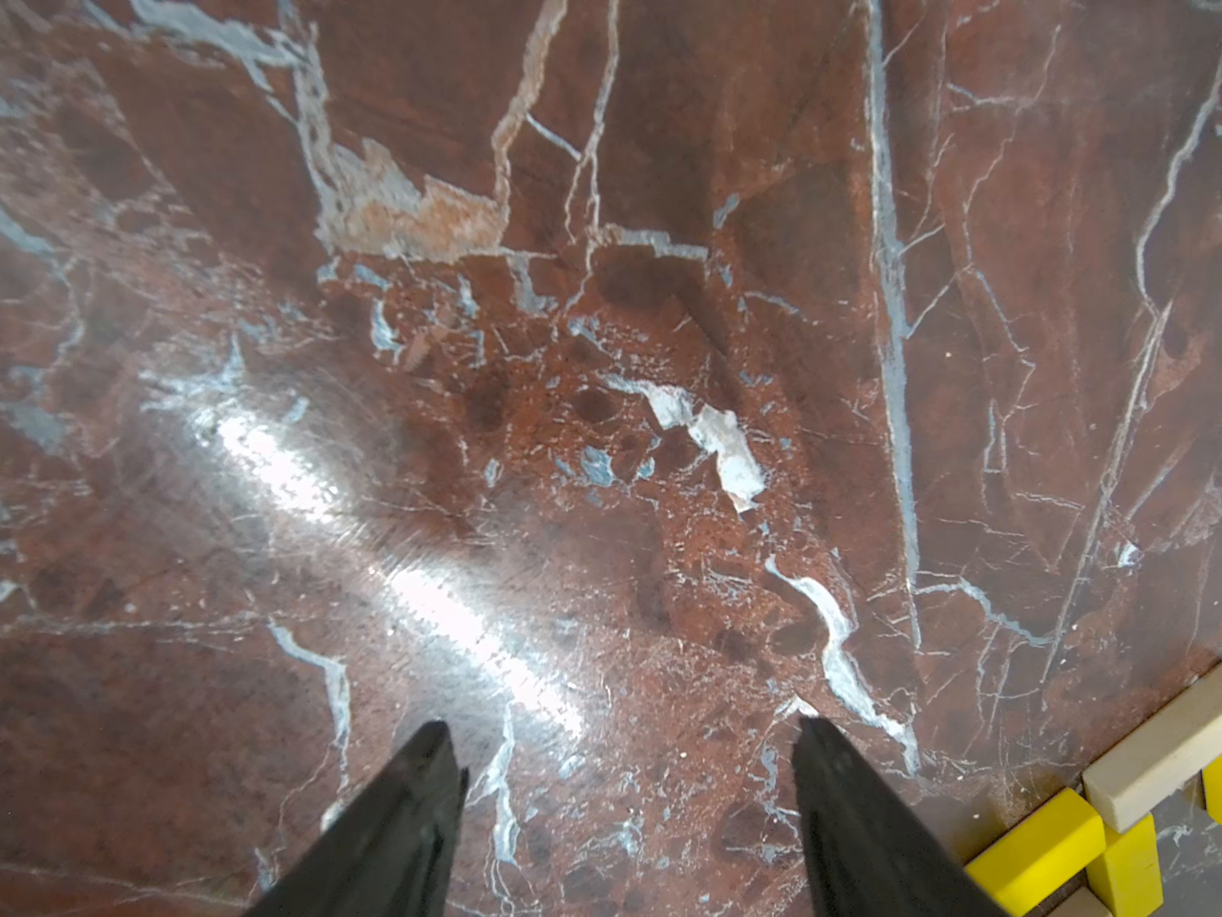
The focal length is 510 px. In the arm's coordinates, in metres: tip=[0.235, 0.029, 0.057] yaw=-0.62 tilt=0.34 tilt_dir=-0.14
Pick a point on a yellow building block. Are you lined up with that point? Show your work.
Yellow building block: pixel (1126, 883)
Going straight down, the gripper lands at: (574, 597)
Offset right in the image ~ 0.272 m
Offset up in the image ~ -0.197 m
Image right, in the arm's axes = (cos(yaw), sin(yaw)) = (cos(-0.62), sin(-0.62)) = (0.814, -0.581)
Image up, in the arm's axes = (-sin(yaw), cos(yaw)) = (0.581, 0.814)
Move = offset right * image right + offset up * image up = 0.272 * (0.814, -0.581) + (-0.197) * (0.581, 0.814) = (0.107, -0.318) m
Goal = tip + move = (0.235, 0.029) + (0.107, -0.318) = (0.342, -0.289) m
Length of the move = sqrt(0.107**2 + (-0.318)**2) = 0.336 m
Lined up (within 0.02 m)? 0.336 >= 0.02, so no
